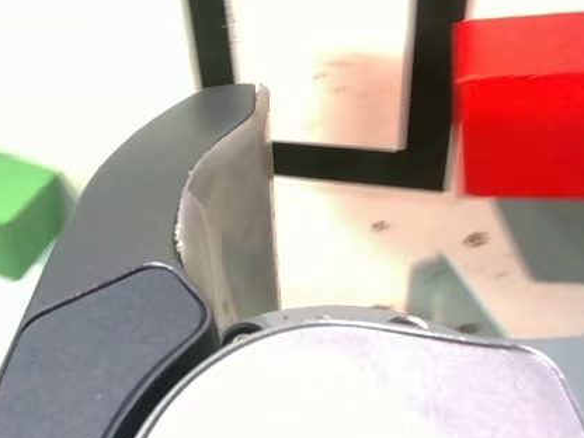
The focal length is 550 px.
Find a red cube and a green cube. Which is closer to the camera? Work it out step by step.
Red cube: at (542, 82), depth ≈ 13.6 cm
Green cube: at (0, 211), depth ≈ 24.1 cm
Comparison: 13.6 < 24.1
Answer: red cube
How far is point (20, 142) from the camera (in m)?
0.261
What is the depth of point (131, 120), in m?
0.234
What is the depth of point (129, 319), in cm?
6.7
